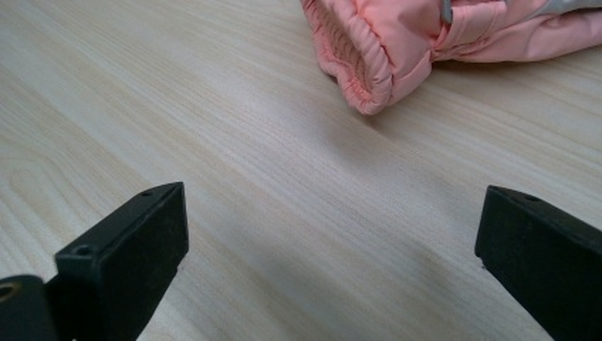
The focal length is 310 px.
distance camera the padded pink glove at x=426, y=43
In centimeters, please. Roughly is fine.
Maybe 12 centimeters.
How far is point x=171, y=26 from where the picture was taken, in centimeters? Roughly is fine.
That's 19 centimeters.
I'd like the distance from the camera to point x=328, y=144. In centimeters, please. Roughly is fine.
14 centimeters, roughly.
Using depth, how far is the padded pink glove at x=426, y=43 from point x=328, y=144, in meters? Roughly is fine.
Just about 0.06 meters.
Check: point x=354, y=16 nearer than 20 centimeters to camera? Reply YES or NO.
YES
